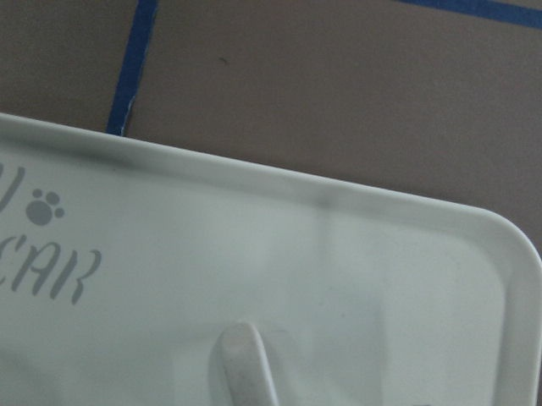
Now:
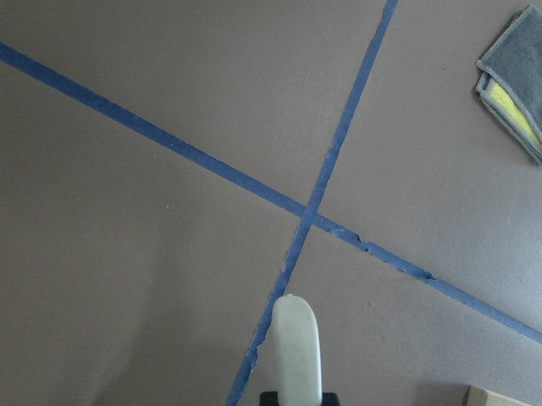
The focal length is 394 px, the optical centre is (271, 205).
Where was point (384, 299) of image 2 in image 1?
out of view
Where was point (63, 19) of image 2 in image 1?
out of view
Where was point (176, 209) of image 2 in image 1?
out of view
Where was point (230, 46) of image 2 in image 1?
out of view
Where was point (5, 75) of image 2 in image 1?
[533, 42]
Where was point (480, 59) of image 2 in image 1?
out of view
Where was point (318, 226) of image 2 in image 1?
out of view
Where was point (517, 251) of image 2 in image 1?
out of view
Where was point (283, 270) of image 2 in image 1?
out of view
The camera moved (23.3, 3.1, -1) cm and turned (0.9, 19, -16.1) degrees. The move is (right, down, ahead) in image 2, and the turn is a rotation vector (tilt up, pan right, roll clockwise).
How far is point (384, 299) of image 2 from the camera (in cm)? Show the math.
Same point in image 1: out of view, so can't triangulate
Estimated depth ≈ 32.4 cm
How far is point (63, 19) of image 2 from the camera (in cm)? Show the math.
Same point in image 1: out of view, so can't triangulate
Estimated depth ≈ 24.8 cm
